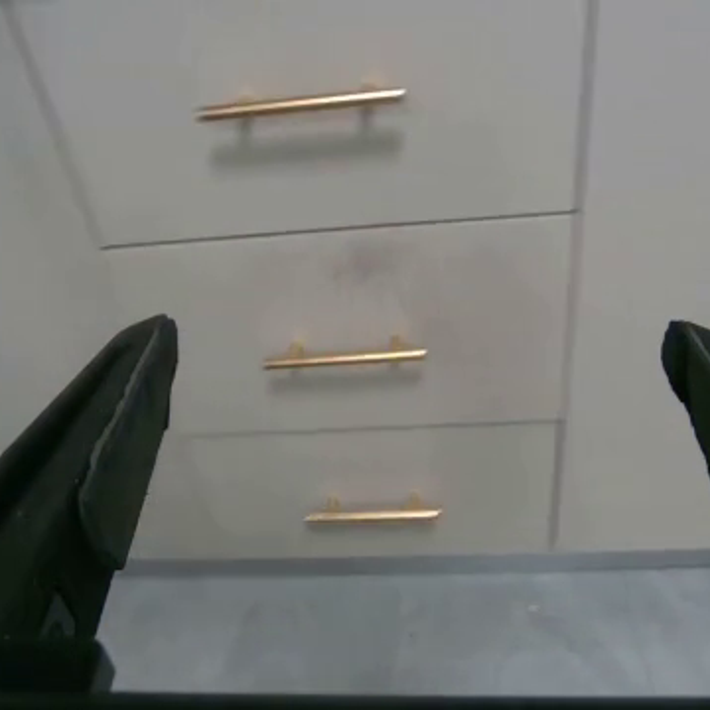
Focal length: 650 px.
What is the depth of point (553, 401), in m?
0.628
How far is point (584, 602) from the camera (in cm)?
76.1
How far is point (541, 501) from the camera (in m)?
0.718
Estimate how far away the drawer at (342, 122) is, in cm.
48.2
